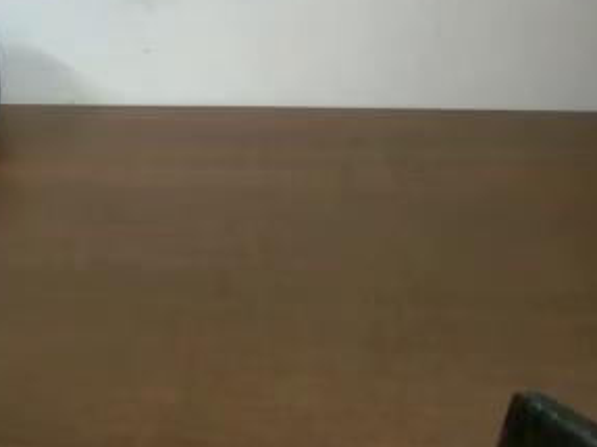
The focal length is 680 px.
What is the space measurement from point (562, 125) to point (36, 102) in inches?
18.78

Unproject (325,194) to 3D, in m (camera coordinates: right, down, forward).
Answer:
(0.017, -0.022, 0.502)

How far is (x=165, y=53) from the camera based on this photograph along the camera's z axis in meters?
0.602

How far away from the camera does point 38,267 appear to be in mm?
402

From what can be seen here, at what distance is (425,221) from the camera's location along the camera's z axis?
0.481m

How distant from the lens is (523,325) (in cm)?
39.7

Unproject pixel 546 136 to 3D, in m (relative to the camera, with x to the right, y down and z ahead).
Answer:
(0.202, -0.074, 0.607)

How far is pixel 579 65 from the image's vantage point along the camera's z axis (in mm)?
639

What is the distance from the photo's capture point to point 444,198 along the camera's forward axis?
0.507 m

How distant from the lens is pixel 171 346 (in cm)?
35.6

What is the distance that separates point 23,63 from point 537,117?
47.0 centimetres

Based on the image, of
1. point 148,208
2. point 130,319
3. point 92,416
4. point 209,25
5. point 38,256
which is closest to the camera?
point 92,416

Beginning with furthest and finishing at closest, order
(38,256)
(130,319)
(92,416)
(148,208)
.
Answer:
(148,208) > (38,256) > (130,319) > (92,416)

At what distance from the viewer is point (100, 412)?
12.34 inches

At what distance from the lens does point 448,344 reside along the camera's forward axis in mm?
379

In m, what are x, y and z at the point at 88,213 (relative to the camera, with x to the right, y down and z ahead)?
(-0.147, -0.007, 0.456)

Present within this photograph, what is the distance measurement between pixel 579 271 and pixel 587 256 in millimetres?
19

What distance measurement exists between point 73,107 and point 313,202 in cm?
26.5

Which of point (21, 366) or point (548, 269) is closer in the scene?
point (21, 366)

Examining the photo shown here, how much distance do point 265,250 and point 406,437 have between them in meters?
0.154

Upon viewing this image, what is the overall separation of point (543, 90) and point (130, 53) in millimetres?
376

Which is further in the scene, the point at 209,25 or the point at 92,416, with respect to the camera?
the point at 209,25
